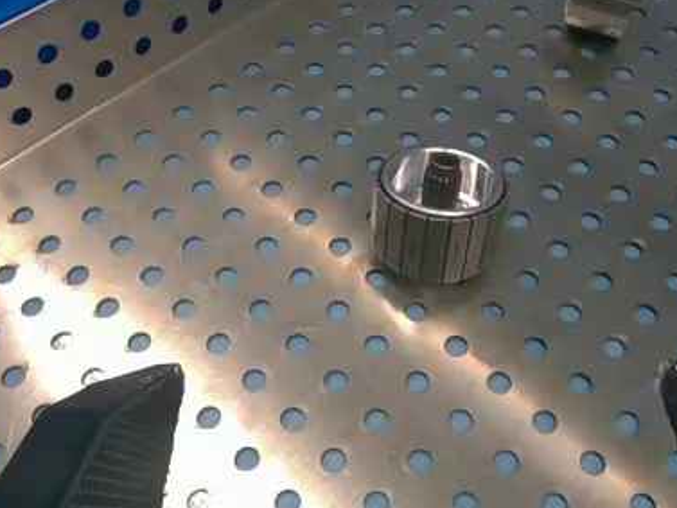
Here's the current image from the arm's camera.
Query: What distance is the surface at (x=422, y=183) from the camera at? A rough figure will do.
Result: Close to 0.22 meters.
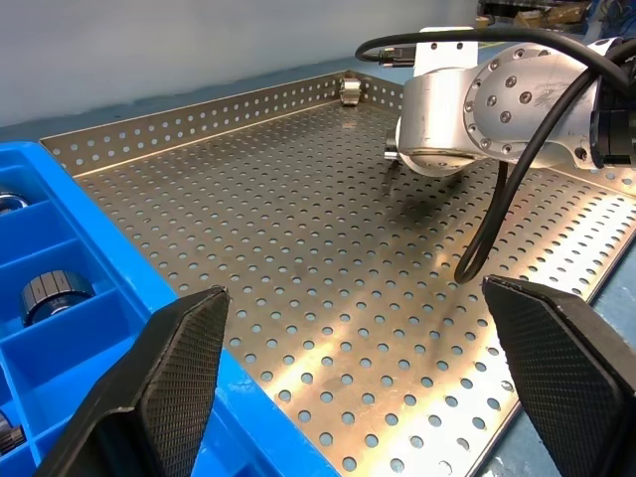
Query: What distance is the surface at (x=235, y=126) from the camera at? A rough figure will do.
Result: Close to 0.48 meters.
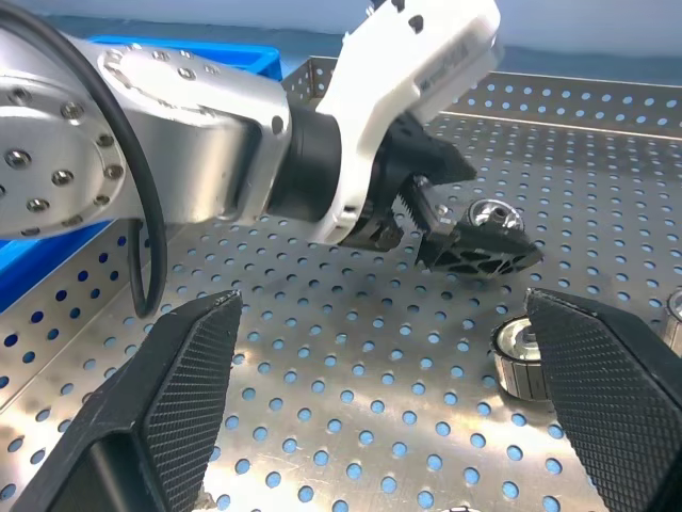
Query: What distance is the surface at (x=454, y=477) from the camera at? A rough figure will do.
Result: Close to 0.18 meters.
